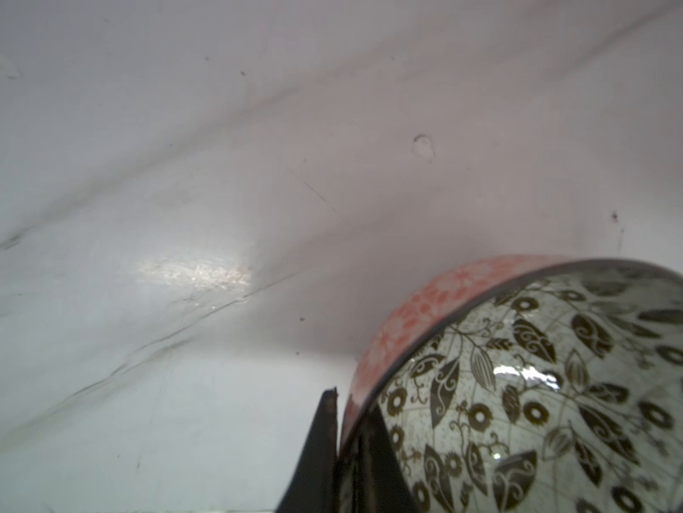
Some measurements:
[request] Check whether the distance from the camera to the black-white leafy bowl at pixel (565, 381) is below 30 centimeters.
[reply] yes
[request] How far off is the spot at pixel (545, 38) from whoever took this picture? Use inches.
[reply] 3.8 inches
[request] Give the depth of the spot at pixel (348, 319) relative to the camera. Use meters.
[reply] 0.130 meters
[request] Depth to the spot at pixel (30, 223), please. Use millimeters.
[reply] 103 millimeters
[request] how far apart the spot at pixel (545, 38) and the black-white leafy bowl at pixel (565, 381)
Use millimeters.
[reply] 126 millimeters
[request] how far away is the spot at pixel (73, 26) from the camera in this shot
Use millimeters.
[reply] 85 millimeters
